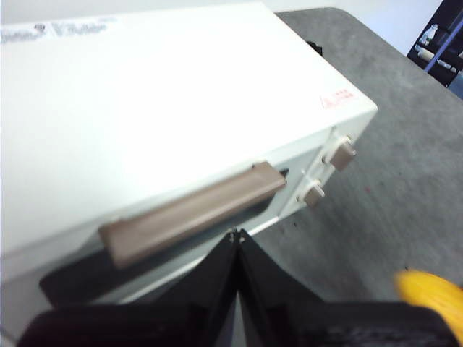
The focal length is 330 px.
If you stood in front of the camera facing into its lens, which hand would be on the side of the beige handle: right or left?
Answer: right
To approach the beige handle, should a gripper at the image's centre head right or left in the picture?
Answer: left
